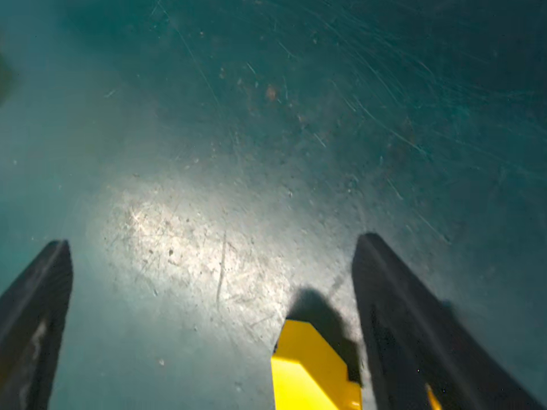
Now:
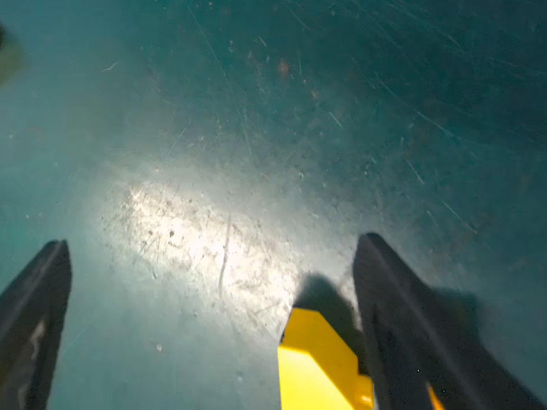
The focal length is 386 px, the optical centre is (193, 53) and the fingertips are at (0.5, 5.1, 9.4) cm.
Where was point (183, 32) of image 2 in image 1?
[176, 60]
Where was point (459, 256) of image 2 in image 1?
[436, 266]
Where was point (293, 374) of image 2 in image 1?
[286, 383]
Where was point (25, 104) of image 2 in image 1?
[27, 130]
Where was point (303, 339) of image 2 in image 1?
[294, 350]
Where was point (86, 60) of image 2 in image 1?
[85, 87]
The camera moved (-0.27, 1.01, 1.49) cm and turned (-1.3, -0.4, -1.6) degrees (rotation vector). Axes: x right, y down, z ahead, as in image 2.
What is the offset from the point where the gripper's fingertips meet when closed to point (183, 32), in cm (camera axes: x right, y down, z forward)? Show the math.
In image 1: (176, 60)
Lens distortion: small, but non-square pixels can throw off triangulation
Estimated depth ≈ 22.8 cm
Right of the camera = (x − centre x) × depth ÷ focal length = (183 − 193) × 22.8 ÷ 386 = -0.6 cm
Down from the camera = (y − centre y) × depth ÷ focal length = (32 − 53) × 22.8 ÷ 386 = -1.2 cm
From the fingertips = (right, down, depth) − fingertips = (-0.6, -1.2, 22.8) − (0.5, 5.1, 9.4) = (-1.1, -6.3, 13.4) cm
Between the fingers? no
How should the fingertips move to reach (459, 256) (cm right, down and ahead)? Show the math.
In image 1: (436, 266)
Lens distortion: small
With the camera's turn undone = (436, 266) rotated by (1.3, 0.4, 1.6) degrees = (431, 262)
Parallax in x = 431 − 459 = -28 px
Pixels from centre = 431 − 193 = 238 px
Depth = (focal length × move right − pixels from centre × move ahead) ÷ parallax = (386 × (-0.27) − 238 × 1.49) ÷ (-28) = (-104.22 − 354.62) ÷ (-28) = -458.84 ÷ (-28) = 16.4 cm
Right of the camera ≈ 11.3 cm
Down from the camera ≈ 8.1 cm
From the fingertips = (right, down, depth) − fingertips = (11.3, 8.1, 16.4) − (0.5, 5.1, 9.4) = (10.8, 3.0, 7.0) cm
Between the fingers? no
